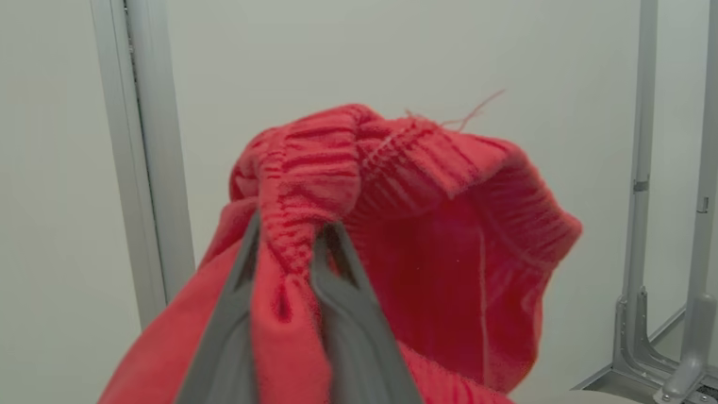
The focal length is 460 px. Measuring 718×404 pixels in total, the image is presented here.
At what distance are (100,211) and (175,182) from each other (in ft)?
0.266

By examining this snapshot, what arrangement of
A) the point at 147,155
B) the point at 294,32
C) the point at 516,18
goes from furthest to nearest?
1. the point at 516,18
2. the point at 294,32
3. the point at 147,155

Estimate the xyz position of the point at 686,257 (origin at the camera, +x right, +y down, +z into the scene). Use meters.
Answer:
(0.817, 0.138, 1.240)

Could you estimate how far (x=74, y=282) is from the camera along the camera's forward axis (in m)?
0.431

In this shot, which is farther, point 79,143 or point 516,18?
point 516,18

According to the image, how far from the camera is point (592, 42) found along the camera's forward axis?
93.1 centimetres

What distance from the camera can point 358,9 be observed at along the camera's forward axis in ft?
1.944

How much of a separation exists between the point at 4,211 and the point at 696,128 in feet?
4.404

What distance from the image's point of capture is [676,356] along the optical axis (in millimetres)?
1267

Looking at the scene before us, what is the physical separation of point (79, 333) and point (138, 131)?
213 mm

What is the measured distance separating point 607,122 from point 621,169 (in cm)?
12.7

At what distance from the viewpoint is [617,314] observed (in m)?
1.137

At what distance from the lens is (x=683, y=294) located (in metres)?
1.260

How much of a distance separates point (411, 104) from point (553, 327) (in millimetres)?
577

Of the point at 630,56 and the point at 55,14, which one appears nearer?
the point at 55,14

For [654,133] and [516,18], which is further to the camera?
[654,133]

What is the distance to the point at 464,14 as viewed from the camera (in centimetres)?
71.0

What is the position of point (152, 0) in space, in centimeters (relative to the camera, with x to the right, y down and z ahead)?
(-20.5, -20.1, 43.6)

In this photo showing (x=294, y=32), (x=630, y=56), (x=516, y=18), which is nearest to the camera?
(x=294, y=32)

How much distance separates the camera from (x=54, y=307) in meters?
0.423

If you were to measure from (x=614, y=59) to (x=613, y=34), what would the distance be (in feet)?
0.167

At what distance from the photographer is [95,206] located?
0.436m

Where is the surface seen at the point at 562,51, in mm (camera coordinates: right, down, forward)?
(369, -274, 874)
